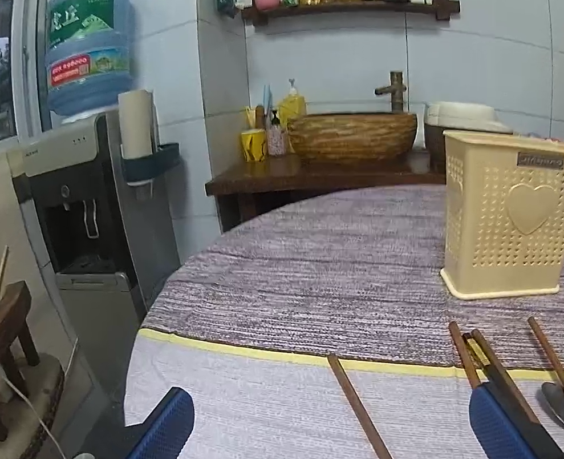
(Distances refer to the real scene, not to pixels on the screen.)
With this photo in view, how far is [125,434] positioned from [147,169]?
2.751ft

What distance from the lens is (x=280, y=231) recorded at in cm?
52.1

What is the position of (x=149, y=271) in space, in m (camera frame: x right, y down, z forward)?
(-0.391, 0.110, 0.973)

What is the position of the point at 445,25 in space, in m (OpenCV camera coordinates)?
(0.559, -0.794, 1.046)

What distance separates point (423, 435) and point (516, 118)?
4.447ft

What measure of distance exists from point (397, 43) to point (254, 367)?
1.254 metres

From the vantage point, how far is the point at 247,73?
4.146ft

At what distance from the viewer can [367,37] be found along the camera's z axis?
3.735 feet

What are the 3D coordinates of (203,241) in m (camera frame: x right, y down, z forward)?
(-0.252, 0.034, 1.111)

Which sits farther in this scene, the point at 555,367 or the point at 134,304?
the point at 134,304

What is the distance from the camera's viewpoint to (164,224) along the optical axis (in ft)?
3.467

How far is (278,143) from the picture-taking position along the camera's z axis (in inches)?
47.53

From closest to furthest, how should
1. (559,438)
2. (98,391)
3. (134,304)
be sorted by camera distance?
(559,438) < (134,304) < (98,391)

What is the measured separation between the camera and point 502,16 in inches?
37.85

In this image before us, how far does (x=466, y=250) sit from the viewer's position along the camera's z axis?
290 mm

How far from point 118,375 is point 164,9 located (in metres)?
1.166

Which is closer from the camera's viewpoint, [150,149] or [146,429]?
[146,429]

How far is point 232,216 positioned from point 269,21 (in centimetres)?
77.7

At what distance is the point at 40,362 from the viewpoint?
0.457m

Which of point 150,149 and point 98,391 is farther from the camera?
point 98,391

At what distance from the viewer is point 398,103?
1.128 m

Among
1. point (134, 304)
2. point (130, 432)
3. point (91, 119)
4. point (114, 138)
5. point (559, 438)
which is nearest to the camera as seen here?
point (130, 432)

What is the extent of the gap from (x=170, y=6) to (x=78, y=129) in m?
0.457
